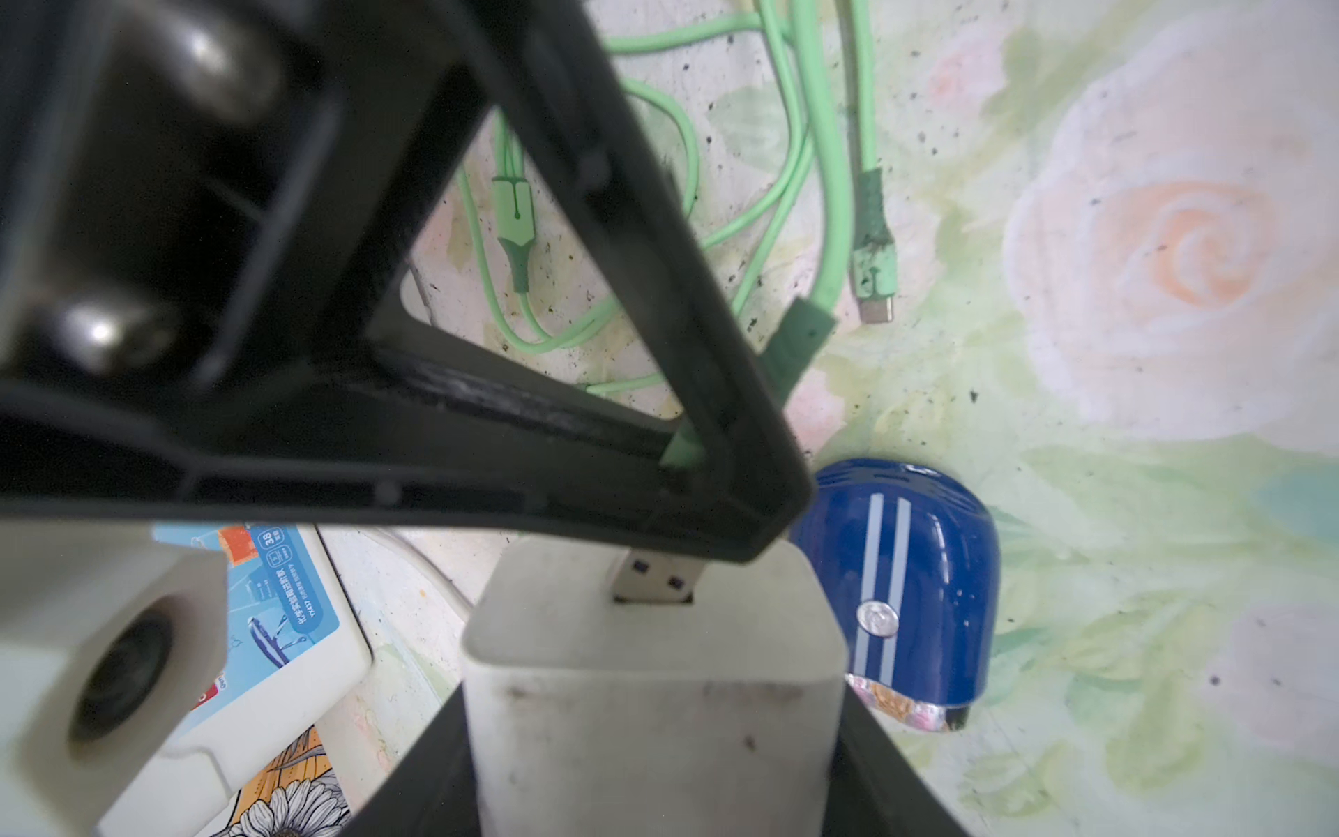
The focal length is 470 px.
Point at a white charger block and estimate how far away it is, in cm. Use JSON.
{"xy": [653, 719], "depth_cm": 6.3}
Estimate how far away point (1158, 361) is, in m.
0.112
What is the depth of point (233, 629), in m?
0.309
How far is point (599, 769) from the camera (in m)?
0.065
